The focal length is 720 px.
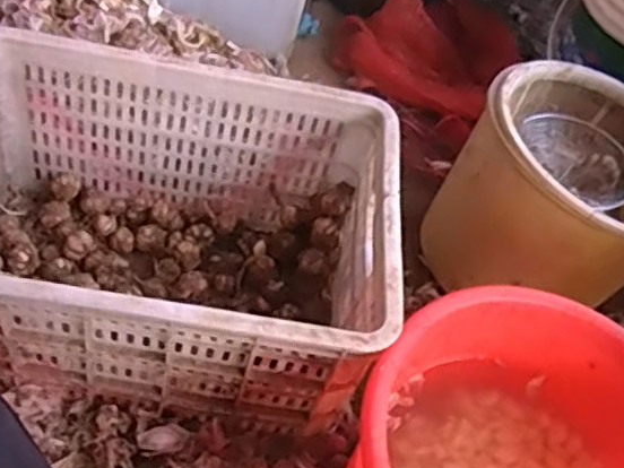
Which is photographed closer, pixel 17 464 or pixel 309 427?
pixel 17 464

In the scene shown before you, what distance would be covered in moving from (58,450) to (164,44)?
1.933 ft

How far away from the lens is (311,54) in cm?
138.0

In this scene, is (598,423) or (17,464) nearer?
(17,464)

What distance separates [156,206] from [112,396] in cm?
30.1

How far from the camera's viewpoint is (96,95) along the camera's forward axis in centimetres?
90.1

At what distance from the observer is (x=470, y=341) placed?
821 millimetres

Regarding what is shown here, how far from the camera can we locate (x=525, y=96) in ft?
3.43

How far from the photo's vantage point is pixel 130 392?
83.3 centimetres

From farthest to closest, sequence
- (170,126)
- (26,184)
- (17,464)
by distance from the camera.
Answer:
1. (26,184)
2. (170,126)
3. (17,464)

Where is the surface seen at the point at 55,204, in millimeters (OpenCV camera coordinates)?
(-371, -43, 1019)

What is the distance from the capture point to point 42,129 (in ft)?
3.11

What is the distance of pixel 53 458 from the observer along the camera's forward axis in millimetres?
834

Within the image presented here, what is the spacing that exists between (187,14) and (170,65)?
0.33 m

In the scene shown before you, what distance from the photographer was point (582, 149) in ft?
3.50

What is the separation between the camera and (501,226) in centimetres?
97.1

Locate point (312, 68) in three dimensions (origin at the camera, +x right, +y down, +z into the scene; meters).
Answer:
(0.001, -0.318, 1.375)

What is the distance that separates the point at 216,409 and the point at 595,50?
0.84m

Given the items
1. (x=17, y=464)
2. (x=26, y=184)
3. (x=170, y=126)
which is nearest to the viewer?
(x=17, y=464)

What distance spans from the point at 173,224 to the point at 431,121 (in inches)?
21.12

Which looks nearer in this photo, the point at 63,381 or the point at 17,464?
the point at 17,464

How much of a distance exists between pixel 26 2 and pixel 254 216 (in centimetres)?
47.8

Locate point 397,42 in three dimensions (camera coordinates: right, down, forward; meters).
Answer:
(0.157, -0.354, 1.332)
